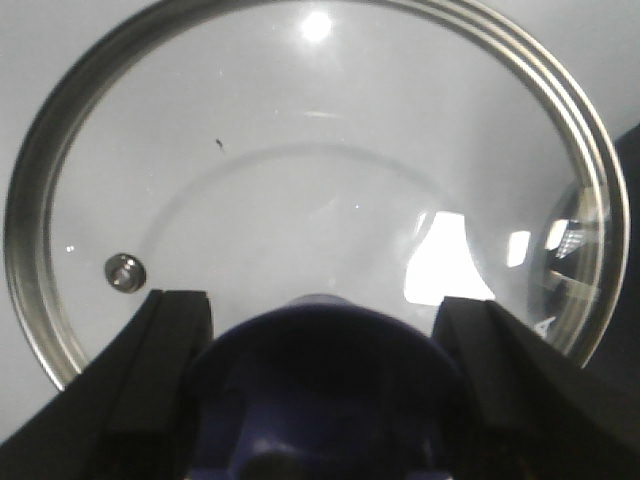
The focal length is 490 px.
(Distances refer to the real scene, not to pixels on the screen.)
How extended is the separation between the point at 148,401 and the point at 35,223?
0.154m

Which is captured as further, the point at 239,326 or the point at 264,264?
the point at 264,264

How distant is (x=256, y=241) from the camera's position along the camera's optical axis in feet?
0.734

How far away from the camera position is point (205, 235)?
221 millimetres

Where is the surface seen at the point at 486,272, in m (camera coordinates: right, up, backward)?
(0.079, -0.026, -0.236)

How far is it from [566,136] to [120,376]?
203 millimetres

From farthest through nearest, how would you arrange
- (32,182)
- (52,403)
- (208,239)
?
(208,239)
(32,182)
(52,403)

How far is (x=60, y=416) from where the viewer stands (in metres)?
0.071

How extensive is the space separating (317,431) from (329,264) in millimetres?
135

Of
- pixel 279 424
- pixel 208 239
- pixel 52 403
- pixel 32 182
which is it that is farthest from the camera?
pixel 208 239

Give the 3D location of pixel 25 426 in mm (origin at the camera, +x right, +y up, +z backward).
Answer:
(-41, -29, -68)

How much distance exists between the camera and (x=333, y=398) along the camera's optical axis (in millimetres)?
96

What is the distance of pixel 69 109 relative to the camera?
195 millimetres

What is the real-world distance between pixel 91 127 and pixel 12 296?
0.075 m

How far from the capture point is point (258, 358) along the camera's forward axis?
0.302ft

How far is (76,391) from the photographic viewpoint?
0.248 feet

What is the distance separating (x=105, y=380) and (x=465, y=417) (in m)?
0.060

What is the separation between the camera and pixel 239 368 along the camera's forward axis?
92 mm

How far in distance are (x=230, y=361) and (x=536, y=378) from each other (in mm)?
53

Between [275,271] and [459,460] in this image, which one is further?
[275,271]

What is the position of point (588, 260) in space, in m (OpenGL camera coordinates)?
(0.116, -0.018, -0.214)

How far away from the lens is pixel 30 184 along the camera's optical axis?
196 mm

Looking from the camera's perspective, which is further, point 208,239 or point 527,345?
point 208,239
